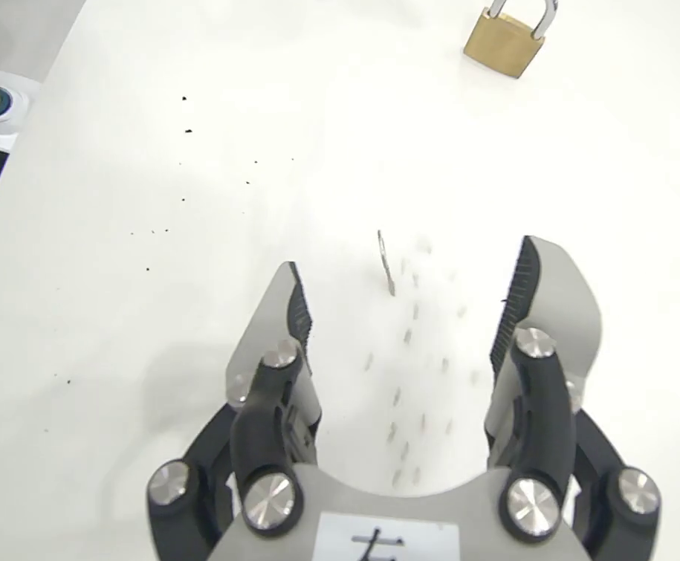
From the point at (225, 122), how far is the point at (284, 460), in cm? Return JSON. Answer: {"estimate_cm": 18.9}
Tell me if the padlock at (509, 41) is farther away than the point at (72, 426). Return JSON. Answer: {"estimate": true}
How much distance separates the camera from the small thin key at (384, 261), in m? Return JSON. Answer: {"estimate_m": 0.189}
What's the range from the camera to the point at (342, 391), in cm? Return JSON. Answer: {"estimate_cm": 17.5}
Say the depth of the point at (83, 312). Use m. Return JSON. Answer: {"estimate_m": 0.177}
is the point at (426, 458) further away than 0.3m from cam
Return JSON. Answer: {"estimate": false}
